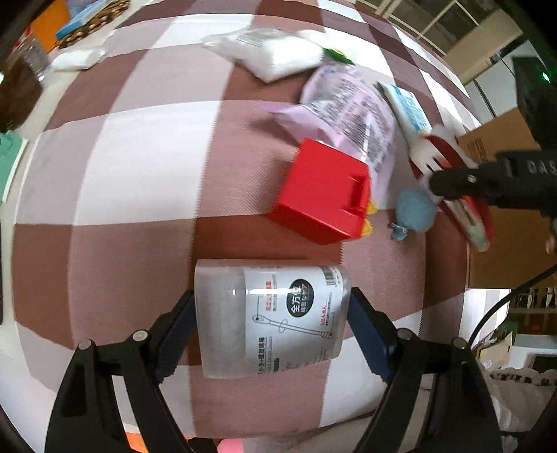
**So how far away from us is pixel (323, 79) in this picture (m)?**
Pixel (323, 79) sits about 0.136 meters away.

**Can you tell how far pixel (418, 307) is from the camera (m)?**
Roughly 0.148 meters.

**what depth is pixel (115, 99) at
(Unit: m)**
Estimated at 0.118 meters.

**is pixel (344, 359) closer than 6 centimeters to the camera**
no

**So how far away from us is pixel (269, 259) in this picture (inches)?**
Roughly 5.0 inches.

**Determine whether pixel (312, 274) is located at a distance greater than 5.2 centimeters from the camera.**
yes

